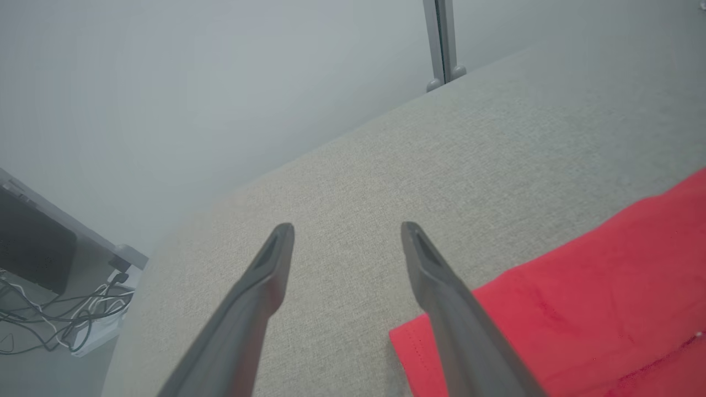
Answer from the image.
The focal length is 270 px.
### What's the front-to-back distance from the surface at (63,79) to the surface at (161,160), relative to the camera?
0.142m.

### Please compare the surface at (337,98) and the surface at (140,358) and say which is nearer to the camera.
The surface at (140,358).

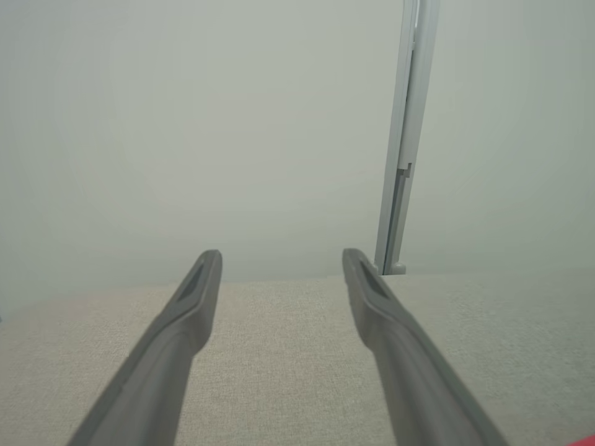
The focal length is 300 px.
### Please compare the surface at (401,95) and the surface at (492,391) and say which is nearer to the camera.
The surface at (492,391).

